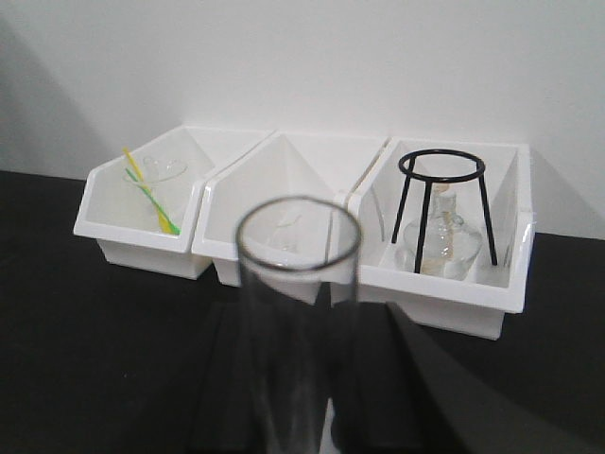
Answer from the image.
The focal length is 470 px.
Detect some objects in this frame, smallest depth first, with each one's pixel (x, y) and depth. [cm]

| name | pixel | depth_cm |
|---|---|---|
| white plastic bin | [476, 305] | 40.3 |
| white plastic bin | [113, 211] | 56.5 |
| white plastic bin | [330, 168] | 63.1 |

